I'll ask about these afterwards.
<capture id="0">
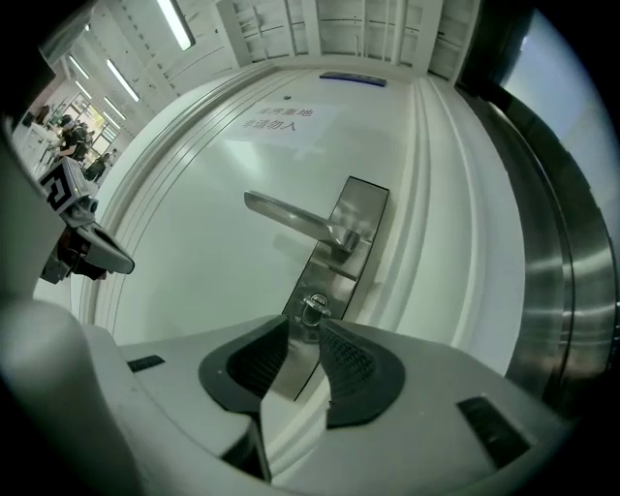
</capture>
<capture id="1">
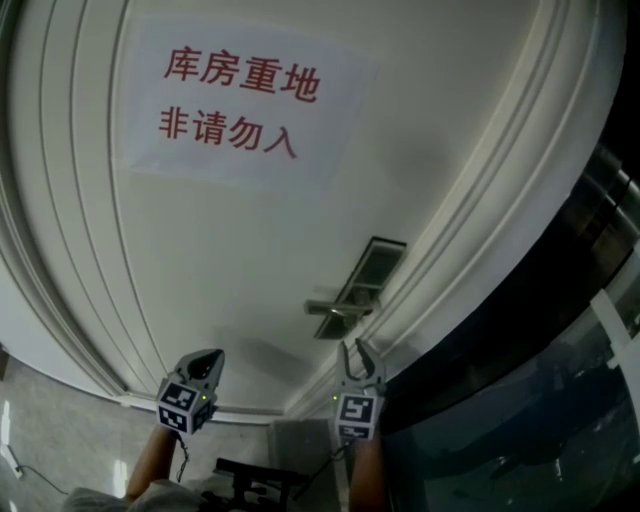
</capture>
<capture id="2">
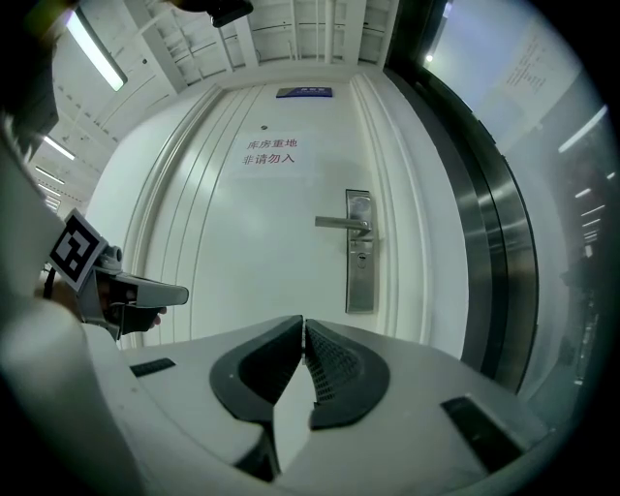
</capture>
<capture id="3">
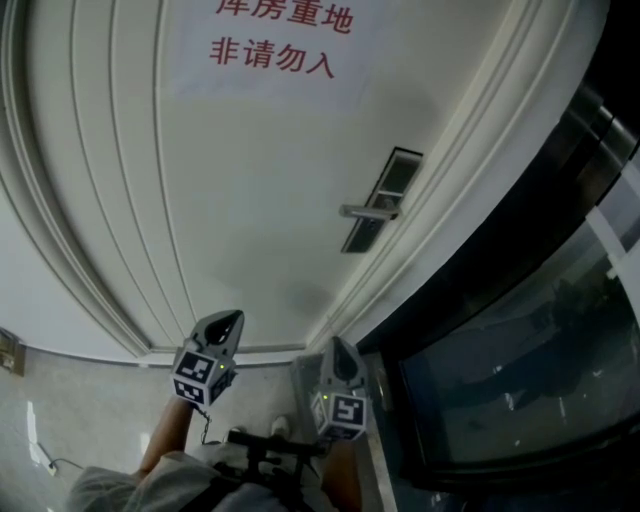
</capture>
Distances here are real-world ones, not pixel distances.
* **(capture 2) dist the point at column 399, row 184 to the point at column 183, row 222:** 689 millimetres
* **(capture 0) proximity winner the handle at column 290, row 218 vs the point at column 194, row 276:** the handle at column 290, row 218
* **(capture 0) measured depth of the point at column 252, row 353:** 62 millimetres
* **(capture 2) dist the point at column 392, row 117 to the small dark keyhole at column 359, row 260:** 573 millimetres
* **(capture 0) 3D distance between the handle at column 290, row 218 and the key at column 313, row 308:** 106 millimetres
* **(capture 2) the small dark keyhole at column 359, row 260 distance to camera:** 348 millimetres
